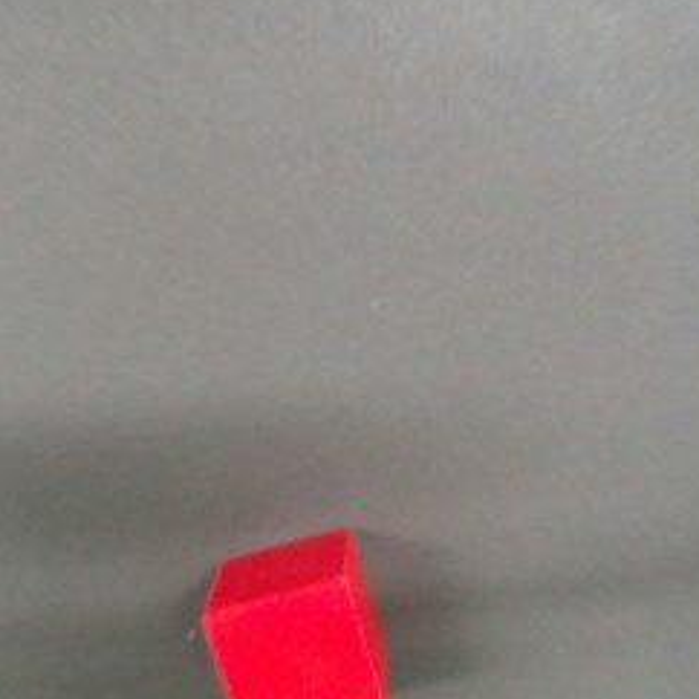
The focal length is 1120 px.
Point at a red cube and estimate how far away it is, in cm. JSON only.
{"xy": [293, 625], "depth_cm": 24.9}
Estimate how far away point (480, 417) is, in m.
0.280
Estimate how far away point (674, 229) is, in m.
0.272
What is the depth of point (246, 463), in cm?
28.3
